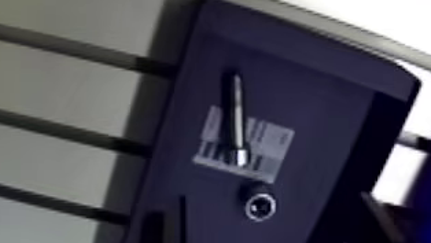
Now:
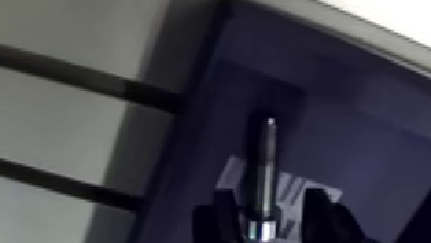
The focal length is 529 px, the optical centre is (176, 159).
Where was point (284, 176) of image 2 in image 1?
[251, 120]
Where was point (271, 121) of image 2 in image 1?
[237, 77]
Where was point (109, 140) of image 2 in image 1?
[126, 102]
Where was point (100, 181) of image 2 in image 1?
[121, 134]
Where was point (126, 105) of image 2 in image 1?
[139, 75]
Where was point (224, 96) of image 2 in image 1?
[205, 63]
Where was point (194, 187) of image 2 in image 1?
[188, 131]
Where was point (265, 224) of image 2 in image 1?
[240, 152]
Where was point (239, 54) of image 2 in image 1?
[211, 26]
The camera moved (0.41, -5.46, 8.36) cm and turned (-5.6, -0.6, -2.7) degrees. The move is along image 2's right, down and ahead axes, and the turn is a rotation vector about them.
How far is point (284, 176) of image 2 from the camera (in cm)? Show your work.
In image 1: (251, 120)
Lens distortion: small
Without the rotation = (251, 120) rotated by (5.6, 0.6, 2.7) degrees = (261, 71)
Disparity in y = 71 - 176 = -105 px
Pixels from centre = 71 - 159 = -88 px
Depth = (focal length * move down - pixels from centre * move ahead) / disparity = (529 * (-5.46) - (-88) * 8.36) / (-105) = (-2888.34 - (-735.68)) / (-105) = -2152.66 / (-105) = 20.5 cm
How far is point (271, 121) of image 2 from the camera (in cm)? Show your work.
In image 1: (237, 77)
Lens distortion: small
Without the rotation = (237, 77) rotated by (5.6, 0.6, 2.7) degrees = (249, 26)
Disparity in y = 26 - 121 = -95 px
Pixels from centre = 26 - 159 = -133 px
Depth = (focal length * move down - pixels from centre * move ahead) / disparity = (529 * (-5.46) - (-133) * 8.36) / (-95) = (-2888.34 - (-1111.88)) / (-95) = -1776.46 / (-95) = 18.7 cm
